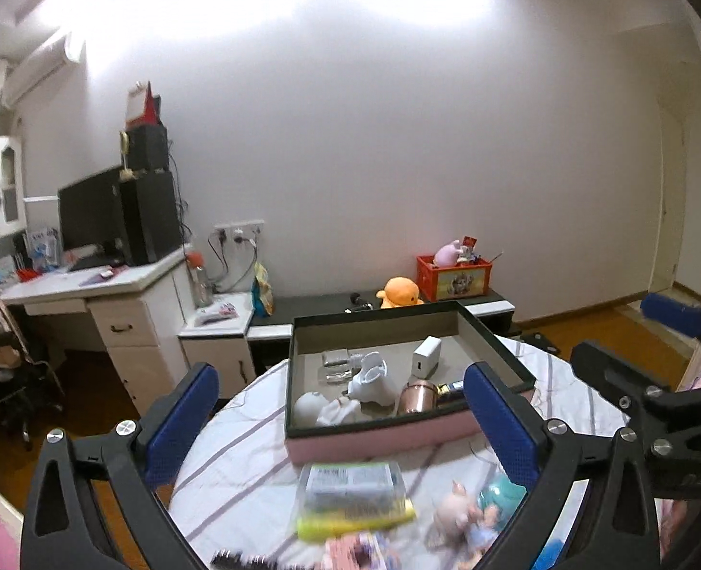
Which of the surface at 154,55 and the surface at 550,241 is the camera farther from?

surface at 550,241

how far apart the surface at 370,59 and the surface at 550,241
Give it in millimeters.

1492

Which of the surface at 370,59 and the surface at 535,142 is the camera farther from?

surface at 535,142

